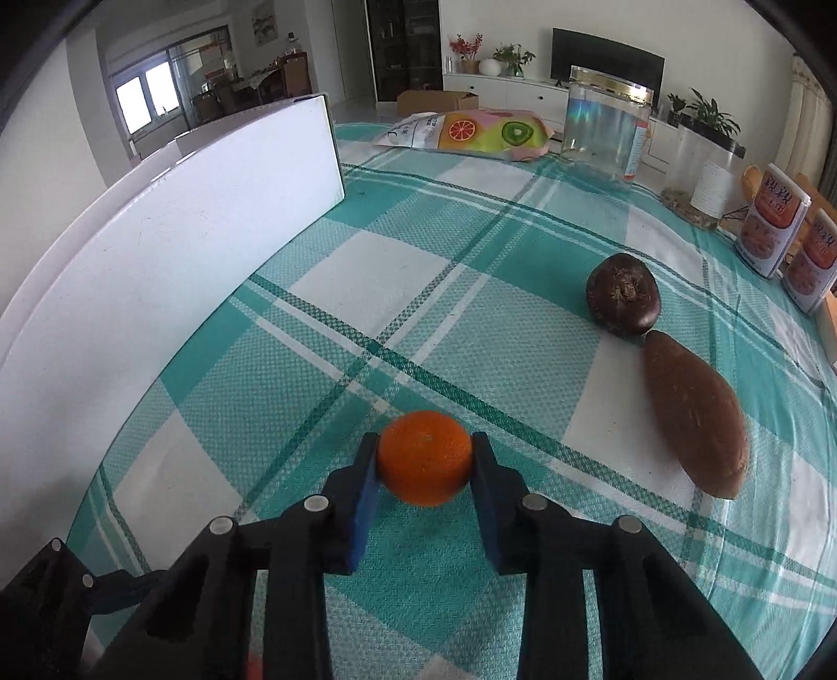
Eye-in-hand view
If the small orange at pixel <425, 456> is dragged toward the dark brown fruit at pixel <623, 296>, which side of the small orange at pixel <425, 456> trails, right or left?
Left

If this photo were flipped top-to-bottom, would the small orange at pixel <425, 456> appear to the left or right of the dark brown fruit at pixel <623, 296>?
Left

